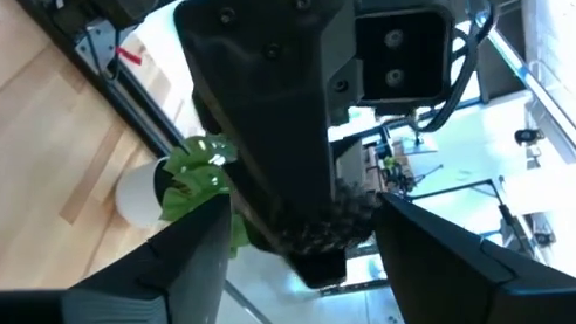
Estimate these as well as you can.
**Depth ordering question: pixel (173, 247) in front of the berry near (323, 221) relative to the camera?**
Yes.

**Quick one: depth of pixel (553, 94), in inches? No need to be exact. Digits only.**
172

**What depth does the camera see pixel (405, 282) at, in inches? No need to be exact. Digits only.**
4

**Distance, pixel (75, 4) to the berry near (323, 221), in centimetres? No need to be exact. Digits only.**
55

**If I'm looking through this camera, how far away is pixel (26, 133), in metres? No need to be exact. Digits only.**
0.44

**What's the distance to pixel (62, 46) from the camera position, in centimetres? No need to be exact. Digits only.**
52

